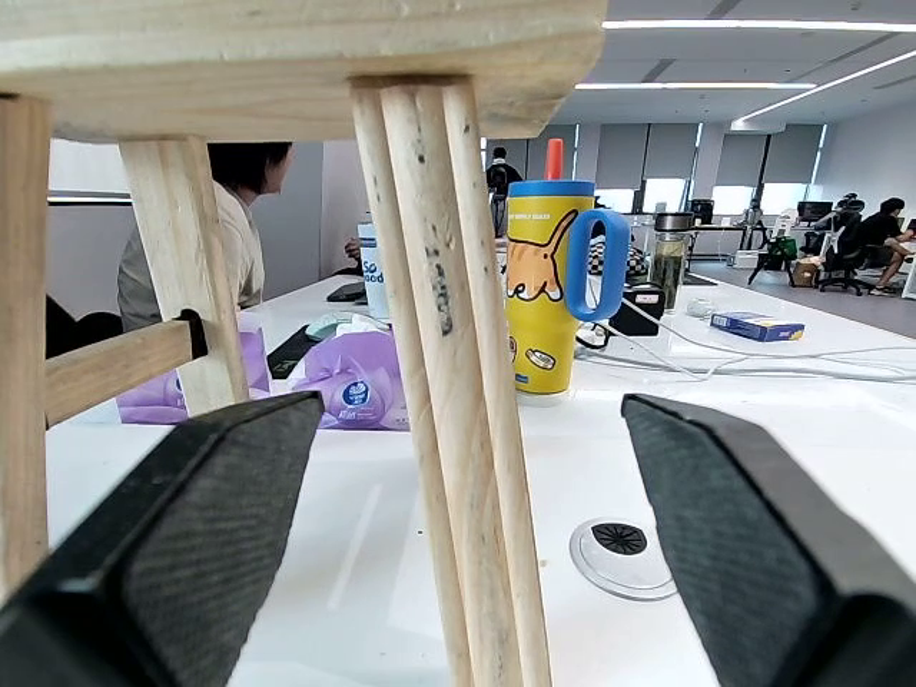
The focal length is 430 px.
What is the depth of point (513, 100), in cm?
15.4
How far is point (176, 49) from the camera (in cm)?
10.9
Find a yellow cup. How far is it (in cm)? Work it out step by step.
Location: (551, 215)
Endpoints: (565, 390), (569, 180)
Span in the image = √((569 − 565)² + (390 − 180)²) = 210 px
True span ≈ 21.0 cm
Distance from the camera = focal length × true span ÷ span in the image = 430 × 21.0 ÷ 210 = 43.0 cm
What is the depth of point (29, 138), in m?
0.135
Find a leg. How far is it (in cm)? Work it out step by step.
Location: (166, 171)
Endpoints: (154, 280), (223, 264)
Span in the image = √((223 − 154)² + (280 − 264)²) = 71 px
True span ≈ 3.7 cm
Distance from the camera = focal length × true span ÷ span in the image = 430 × 3.7 ÷ 71 = 22.4 cm
